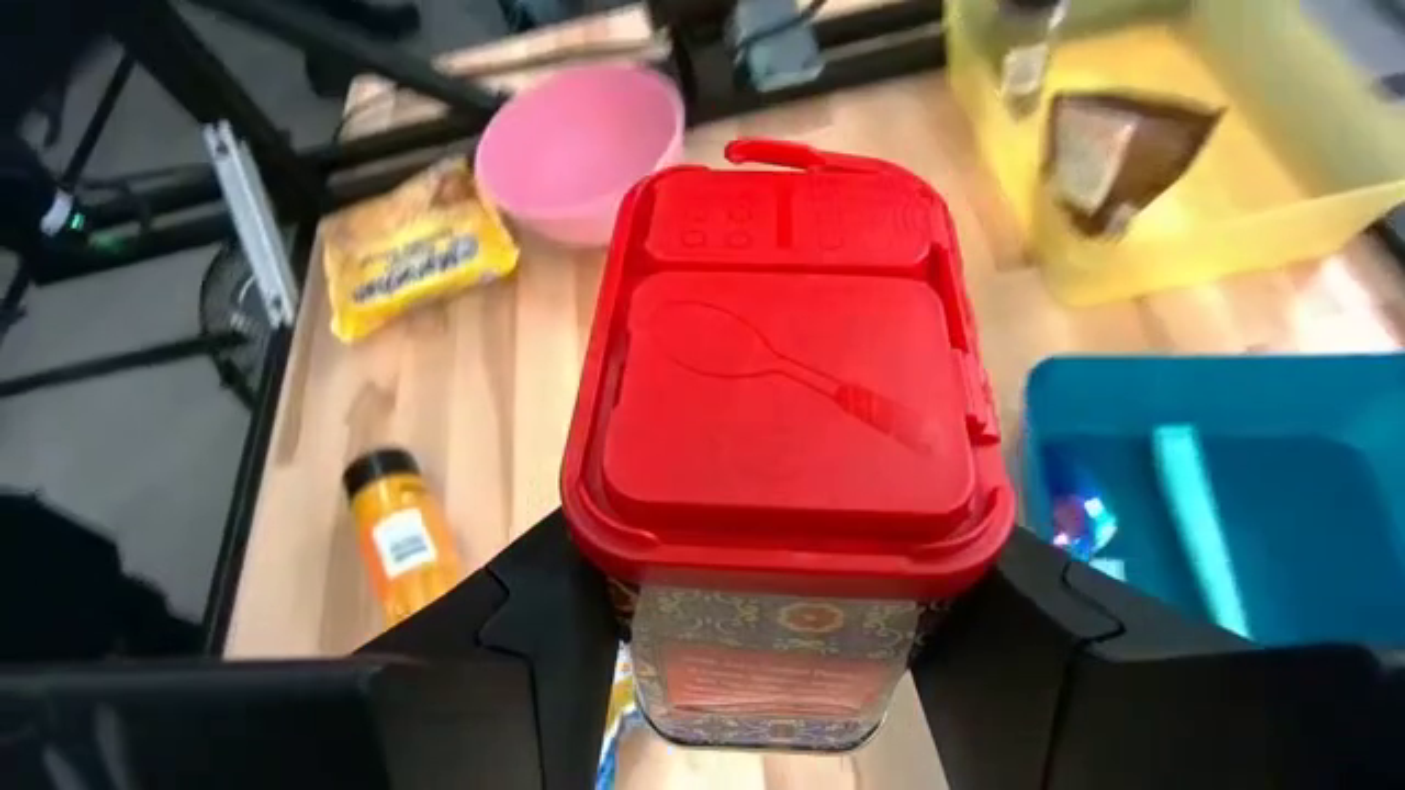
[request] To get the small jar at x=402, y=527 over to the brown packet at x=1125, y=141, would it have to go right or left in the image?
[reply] Right.
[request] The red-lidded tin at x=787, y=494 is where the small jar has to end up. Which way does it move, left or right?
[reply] Right.
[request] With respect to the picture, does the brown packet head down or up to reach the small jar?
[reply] Down.
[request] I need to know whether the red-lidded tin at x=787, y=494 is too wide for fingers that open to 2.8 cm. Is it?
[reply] Yes.
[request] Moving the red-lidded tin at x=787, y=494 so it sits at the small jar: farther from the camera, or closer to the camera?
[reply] Farther.
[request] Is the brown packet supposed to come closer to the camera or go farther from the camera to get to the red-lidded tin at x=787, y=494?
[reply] Closer.
